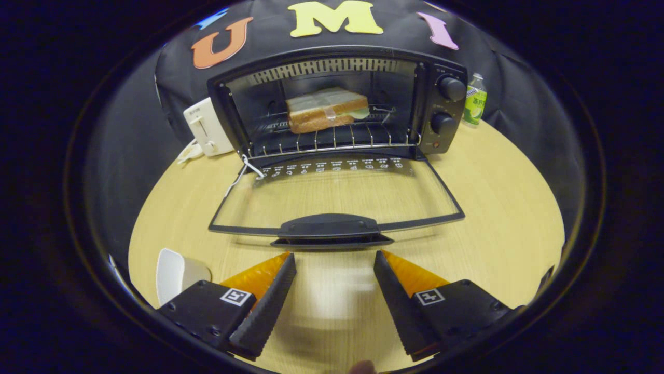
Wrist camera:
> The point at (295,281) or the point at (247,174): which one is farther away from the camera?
the point at (247,174)
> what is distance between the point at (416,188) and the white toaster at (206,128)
0.384 m
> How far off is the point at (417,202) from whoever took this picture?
0.175 m
